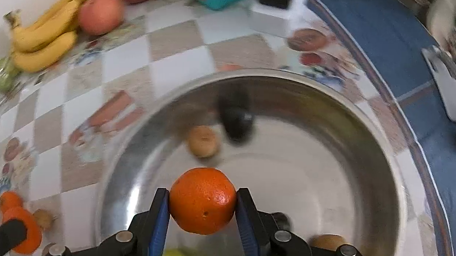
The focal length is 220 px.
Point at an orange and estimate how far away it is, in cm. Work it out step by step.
Location: (203, 200)
Edges: (202, 167), (202, 235)
Size in pixels = 235 − 167 = 68 px
Physical size ≈ 3.6 cm
Depth = focal length × physical size / size in pixels = 220 × 3.6 / 68 = 11.6 cm
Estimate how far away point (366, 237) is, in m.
0.122
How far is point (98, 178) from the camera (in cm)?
20.4
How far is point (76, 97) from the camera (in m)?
0.258
